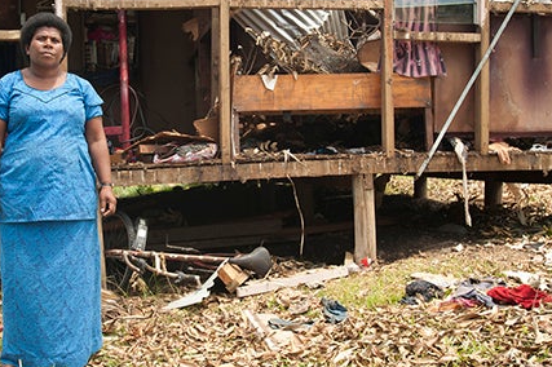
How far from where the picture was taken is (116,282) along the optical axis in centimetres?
636

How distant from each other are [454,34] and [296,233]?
2698mm

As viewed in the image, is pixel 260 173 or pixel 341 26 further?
pixel 341 26

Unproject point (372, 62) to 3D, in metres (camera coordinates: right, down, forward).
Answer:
(0.88, -1.11, 6.53)

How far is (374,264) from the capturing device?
6541mm

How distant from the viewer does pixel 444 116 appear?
6727 millimetres

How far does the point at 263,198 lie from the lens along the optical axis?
9382 mm

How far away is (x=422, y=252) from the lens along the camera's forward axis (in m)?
7.00

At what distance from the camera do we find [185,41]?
30.1 ft

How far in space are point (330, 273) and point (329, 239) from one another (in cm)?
196

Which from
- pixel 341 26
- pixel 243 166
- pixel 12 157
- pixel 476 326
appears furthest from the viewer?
pixel 341 26

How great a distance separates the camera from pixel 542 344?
4250 mm

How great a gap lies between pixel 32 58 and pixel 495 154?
4.47 m

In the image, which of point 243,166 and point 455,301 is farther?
point 243,166

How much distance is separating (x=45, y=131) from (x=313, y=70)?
3123mm

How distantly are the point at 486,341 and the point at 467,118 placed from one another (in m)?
2.96

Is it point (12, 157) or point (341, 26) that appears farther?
point (341, 26)

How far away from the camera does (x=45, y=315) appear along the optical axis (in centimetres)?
397

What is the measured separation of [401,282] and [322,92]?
1784 millimetres

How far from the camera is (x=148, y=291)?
19.9 ft

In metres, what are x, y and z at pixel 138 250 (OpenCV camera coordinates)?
(-1.22, 0.60, 6.23)

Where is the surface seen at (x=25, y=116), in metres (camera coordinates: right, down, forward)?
(-1.39, -0.37, 3.81)

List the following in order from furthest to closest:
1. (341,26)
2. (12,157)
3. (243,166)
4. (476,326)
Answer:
(341,26) > (243,166) > (476,326) > (12,157)
